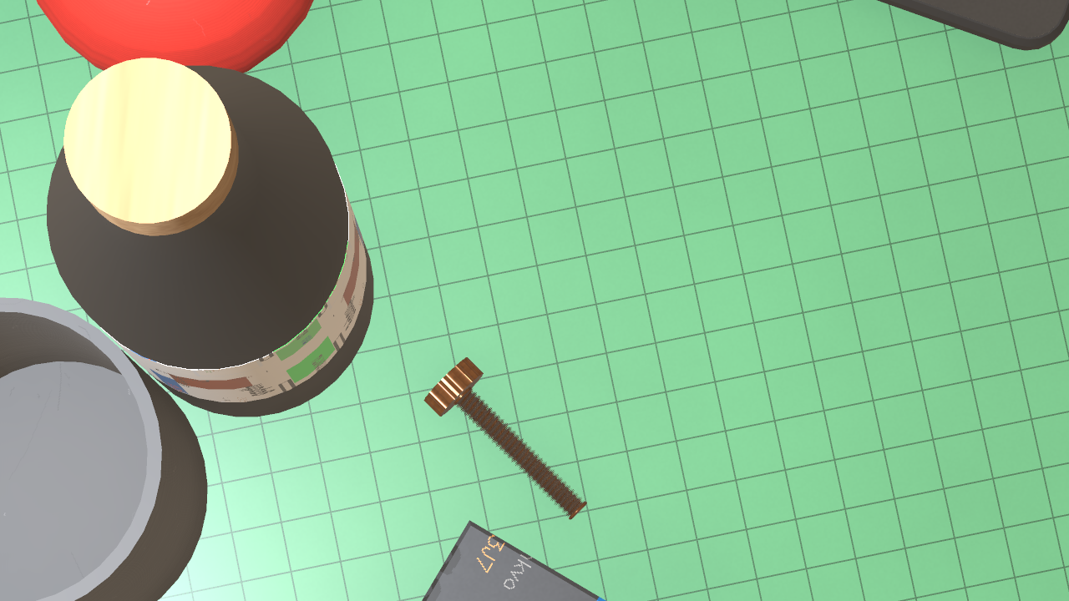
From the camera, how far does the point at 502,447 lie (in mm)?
928

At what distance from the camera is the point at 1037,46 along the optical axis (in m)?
0.941

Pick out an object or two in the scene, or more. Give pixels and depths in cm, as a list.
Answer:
- bottle (210, 235): 74.5 cm

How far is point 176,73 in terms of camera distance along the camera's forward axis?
713 millimetres

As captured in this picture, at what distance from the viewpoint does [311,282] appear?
79.8 centimetres

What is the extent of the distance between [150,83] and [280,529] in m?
0.241

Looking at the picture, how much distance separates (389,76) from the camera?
0.947 m

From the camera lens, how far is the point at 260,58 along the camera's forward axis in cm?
91.5

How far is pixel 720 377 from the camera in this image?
0.938m

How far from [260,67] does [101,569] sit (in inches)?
6.59

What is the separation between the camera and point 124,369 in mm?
830

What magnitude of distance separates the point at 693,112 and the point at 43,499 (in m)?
0.179

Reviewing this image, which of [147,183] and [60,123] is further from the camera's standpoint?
[60,123]

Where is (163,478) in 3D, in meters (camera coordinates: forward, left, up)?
(0.833, 0.078, -0.037)

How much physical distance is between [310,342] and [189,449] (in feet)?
0.212

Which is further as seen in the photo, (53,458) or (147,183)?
(53,458)

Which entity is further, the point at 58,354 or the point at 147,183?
the point at 58,354

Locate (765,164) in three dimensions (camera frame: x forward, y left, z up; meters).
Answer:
(0.944, -0.055, 0.032)
